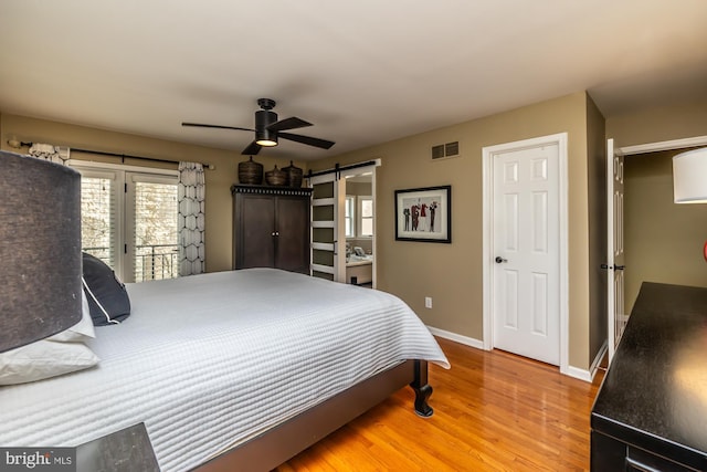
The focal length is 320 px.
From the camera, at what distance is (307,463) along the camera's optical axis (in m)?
1.74

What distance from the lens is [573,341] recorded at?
2.73m

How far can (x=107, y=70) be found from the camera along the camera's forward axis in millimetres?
2238

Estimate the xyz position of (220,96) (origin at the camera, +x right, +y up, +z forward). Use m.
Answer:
(-1.11, 1.16, 2.67)

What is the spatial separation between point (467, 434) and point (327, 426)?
0.89 m

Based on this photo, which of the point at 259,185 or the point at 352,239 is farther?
the point at 352,239

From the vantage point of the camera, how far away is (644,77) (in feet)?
7.86

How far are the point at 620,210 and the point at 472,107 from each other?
175 cm

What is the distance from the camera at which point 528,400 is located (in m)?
2.34

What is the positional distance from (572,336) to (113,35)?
3.91m

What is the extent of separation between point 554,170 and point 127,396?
3296 mm

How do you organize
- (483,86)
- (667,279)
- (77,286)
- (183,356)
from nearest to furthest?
(77,286) → (183,356) → (483,86) → (667,279)

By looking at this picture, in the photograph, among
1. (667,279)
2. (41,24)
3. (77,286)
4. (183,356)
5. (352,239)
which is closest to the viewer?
(77,286)

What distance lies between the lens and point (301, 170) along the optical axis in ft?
15.8

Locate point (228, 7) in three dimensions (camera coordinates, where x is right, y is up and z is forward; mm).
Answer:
(-628, 1146, 1608)

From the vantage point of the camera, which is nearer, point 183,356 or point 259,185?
point 183,356

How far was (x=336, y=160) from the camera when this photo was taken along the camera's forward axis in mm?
4941

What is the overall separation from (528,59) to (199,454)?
278 cm

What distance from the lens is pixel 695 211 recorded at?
326 cm

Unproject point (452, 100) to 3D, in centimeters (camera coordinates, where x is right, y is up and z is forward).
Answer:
(86, 119, 281)

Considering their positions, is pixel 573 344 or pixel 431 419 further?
pixel 573 344

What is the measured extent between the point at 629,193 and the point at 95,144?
6.01 m

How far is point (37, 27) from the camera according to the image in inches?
69.0
